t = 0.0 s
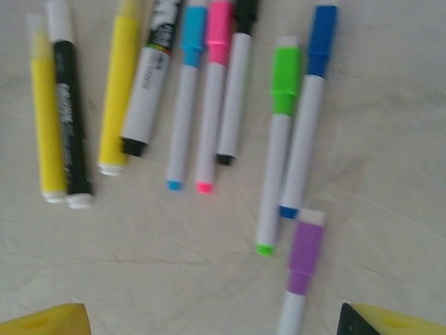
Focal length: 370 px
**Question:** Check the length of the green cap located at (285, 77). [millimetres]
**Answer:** Roughly 41 millimeters

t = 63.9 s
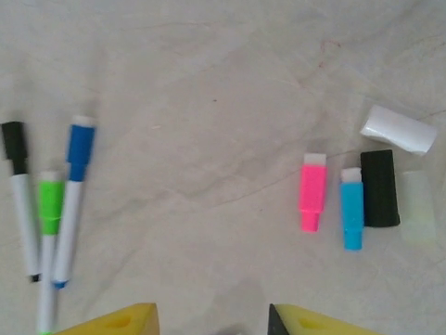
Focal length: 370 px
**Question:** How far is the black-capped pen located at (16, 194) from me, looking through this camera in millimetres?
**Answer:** Roughly 241 millimeters

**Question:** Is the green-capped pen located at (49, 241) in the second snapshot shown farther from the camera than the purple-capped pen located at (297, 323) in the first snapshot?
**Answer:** Yes

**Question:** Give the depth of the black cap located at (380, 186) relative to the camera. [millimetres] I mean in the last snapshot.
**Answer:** Roughly 178 millimeters

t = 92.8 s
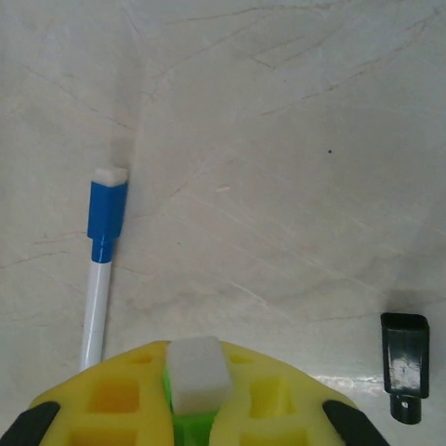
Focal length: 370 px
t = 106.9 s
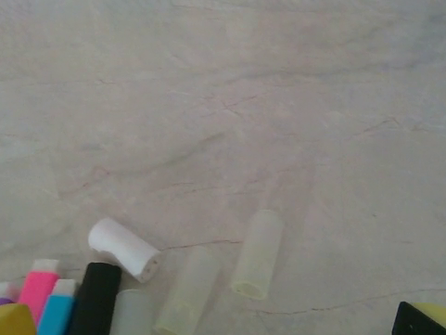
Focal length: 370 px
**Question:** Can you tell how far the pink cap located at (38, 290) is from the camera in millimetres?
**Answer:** Roughly 145 millimeters

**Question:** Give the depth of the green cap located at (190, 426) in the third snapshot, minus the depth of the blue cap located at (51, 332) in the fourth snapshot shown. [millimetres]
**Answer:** -71 millimeters

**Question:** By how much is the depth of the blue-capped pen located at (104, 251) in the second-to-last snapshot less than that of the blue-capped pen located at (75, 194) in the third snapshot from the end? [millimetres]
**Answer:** 75 millimeters

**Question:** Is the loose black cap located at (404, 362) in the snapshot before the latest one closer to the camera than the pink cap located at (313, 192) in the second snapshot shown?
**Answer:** Yes

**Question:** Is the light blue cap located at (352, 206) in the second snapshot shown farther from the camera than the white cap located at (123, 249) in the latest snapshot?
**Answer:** Yes

